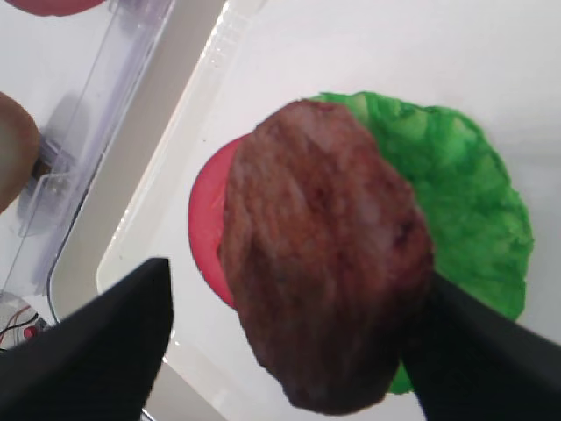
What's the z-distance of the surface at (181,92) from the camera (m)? 0.221 meters
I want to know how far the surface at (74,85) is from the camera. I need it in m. 0.249 meters
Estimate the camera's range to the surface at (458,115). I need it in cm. 15.2 centimeters
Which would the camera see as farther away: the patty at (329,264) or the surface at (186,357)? the surface at (186,357)
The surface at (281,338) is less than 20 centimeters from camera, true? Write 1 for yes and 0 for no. 1
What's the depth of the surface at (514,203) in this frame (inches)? 5.8 inches
